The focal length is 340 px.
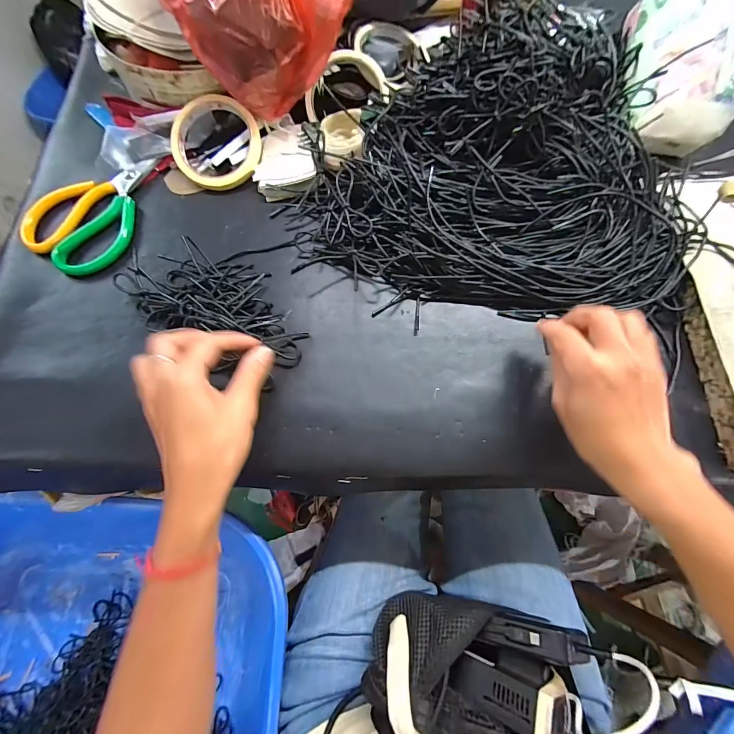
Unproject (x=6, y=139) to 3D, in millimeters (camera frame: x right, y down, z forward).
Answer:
(-1129, -713, 1077)

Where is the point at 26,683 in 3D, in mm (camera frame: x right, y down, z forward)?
(-454, 422, 459)

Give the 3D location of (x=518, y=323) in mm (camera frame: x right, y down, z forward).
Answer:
(147, -43, 335)

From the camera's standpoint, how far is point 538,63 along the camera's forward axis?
307mm

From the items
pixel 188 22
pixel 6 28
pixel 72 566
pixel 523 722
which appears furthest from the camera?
pixel 6 28

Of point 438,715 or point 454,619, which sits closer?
point 438,715

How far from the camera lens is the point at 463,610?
0.317 m

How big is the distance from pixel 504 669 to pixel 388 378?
0.882 feet

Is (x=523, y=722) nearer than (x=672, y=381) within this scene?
Yes

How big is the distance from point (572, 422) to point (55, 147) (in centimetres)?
61.0

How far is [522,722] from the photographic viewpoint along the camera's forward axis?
0.262 m

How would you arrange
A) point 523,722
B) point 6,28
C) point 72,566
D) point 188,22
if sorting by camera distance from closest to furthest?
point 523,722, point 188,22, point 72,566, point 6,28

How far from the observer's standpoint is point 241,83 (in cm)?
33.8

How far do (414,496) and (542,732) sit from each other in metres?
0.234

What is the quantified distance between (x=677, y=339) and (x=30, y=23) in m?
1.893

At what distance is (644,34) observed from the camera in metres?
0.355

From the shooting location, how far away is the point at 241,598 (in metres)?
0.479

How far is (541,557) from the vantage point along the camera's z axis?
0.395 metres

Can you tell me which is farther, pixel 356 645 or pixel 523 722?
pixel 356 645

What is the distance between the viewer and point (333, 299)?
1.133 feet

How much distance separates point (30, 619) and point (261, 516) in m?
0.473

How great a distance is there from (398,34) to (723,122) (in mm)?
363

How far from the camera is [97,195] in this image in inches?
14.23
